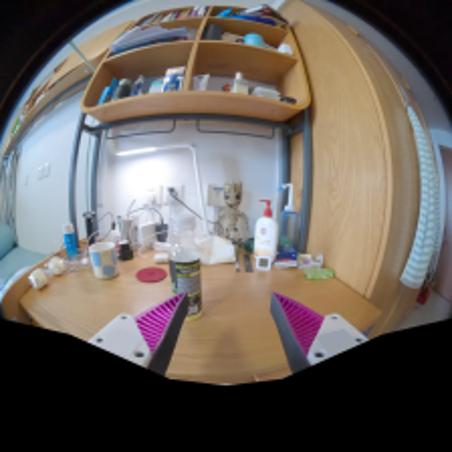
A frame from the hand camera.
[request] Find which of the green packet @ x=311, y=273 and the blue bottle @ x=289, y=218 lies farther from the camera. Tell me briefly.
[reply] The blue bottle, it's more distant.
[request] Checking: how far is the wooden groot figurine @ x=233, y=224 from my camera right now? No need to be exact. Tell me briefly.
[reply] It's about 63 cm away.
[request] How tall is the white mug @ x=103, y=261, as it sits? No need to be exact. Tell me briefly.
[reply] It's 8 cm tall.
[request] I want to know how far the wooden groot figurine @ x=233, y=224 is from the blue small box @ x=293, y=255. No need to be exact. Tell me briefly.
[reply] My estimate is 24 cm.
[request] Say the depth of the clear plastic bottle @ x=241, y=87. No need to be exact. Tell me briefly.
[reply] About 44 cm.
